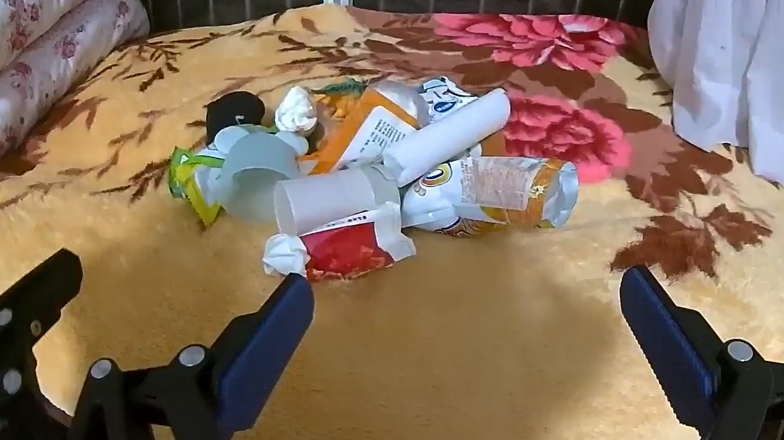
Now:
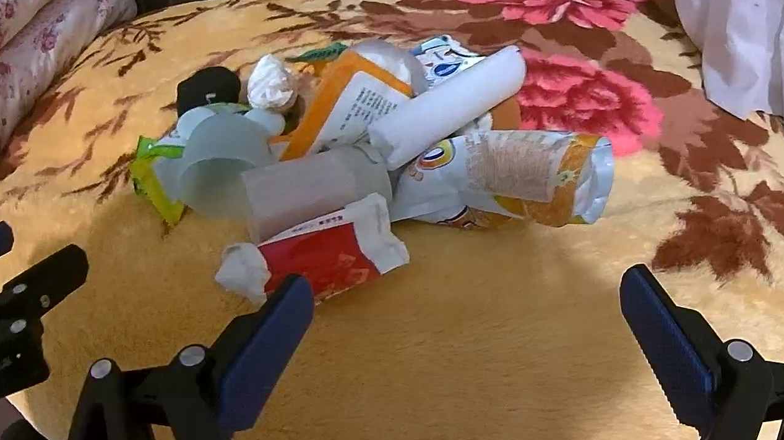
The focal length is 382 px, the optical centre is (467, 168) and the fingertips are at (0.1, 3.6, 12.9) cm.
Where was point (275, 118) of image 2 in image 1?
[300, 140]
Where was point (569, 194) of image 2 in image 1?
[539, 203]
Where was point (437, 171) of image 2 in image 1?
[437, 188]
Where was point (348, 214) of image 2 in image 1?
[370, 215]
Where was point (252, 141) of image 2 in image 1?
[285, 158]
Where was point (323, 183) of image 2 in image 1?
[349, 192]
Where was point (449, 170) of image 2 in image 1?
[447, 188]
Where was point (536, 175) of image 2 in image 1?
[514, 190]
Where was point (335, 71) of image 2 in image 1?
[359, 106]
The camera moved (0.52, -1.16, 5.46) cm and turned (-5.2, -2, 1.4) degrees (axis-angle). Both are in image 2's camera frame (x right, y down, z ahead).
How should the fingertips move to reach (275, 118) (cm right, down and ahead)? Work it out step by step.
Match in image 1: (300, 140)
Lens distortion: too large to triangulate
Estimated depth ~ 23.6 cm
Right of the camera ~ -13.2 cm
Down from the camera ~ -3.5 cm
Offset = (right, down, depth) - fingertips = (-13.2, -3.5, 23.6) - (0.1, 3.6, 12.9) = (-13.3, -7.1, 10.7) cm
If I closed now, would that point be between the fingertips? no
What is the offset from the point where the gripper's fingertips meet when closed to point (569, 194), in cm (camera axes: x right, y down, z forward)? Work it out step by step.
Match in image 1: (539, 203)
Lens distortion: small
With the camera's turn undone = (539, 203) rotated by (5.2, 2, -1.4) degrees = (553, 166)
Parallax in y = 166 - 194 = -28 px
Pixels from centre = 166 - 168 = -2 px
Depth = (focal length * move down - pixels from centre * move ahead) / parallax = (382 * (-1.16) - (-2) * 5.46) / (-28) = (-443.12 - (-10.92)) / (-28) = -432.2 / (-28) = 15.4 cm
Right of the camera = (x - centre x) * depth / focal length = (569 - 467) * 15.4 / 382 = 4.1 cm
Down from the camera = (y - centre y) * depth / focal length = (194 - 168) * 15.4 / 382 = 1.0 cm
Offset = (right, down, depth) - fingertips = (4.1, 1.0, 15.4) - (0.1, 3.6, 12.9) = (4.0, -2.6, 2.5) cm
If I closed now, would that point be between the fingertips? no
